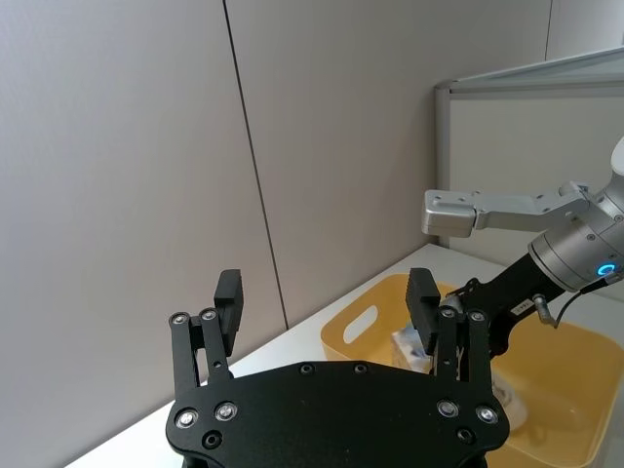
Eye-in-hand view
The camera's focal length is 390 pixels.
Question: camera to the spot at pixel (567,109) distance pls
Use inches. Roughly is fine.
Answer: roughly 23 in

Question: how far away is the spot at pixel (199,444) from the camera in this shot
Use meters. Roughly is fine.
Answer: roughly 0.10 m

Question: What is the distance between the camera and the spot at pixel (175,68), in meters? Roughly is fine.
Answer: roughly 0.44 m

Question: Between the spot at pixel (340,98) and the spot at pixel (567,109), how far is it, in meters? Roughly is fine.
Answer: roughly 0.35 m

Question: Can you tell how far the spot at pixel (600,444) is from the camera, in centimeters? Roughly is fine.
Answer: roughly 32 cm

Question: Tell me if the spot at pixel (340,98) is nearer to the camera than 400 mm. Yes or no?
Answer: no

